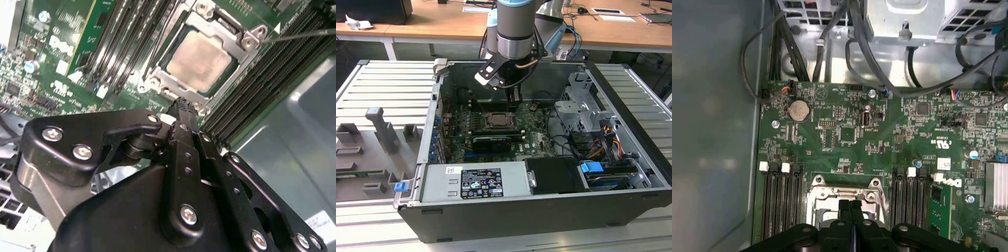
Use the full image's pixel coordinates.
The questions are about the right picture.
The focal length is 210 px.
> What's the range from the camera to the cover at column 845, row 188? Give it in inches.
7.8 inches
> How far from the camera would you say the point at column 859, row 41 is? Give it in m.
0.145 metres
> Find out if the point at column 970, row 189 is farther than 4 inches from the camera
yes
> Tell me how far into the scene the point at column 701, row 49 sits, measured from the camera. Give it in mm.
123 millimetres
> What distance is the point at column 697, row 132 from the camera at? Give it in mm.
123 millimetres
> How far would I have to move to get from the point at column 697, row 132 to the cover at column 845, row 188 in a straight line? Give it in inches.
5.2 inches
